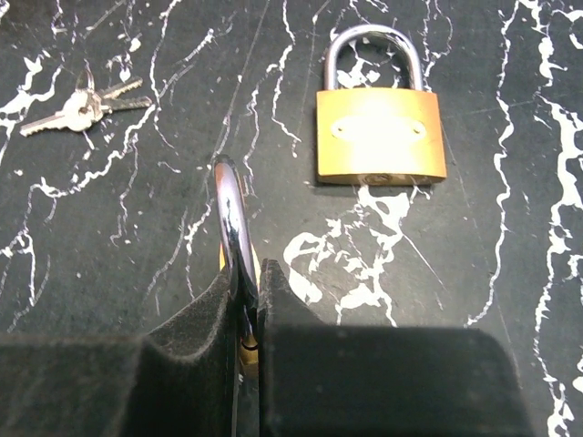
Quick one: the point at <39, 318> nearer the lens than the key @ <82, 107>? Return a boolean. true
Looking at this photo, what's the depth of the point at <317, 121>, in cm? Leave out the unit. 22.8
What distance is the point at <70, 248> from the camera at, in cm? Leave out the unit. 20.2
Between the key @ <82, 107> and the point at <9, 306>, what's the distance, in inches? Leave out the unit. 4.5
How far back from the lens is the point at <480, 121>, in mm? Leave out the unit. 232
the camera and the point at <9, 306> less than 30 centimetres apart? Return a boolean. true
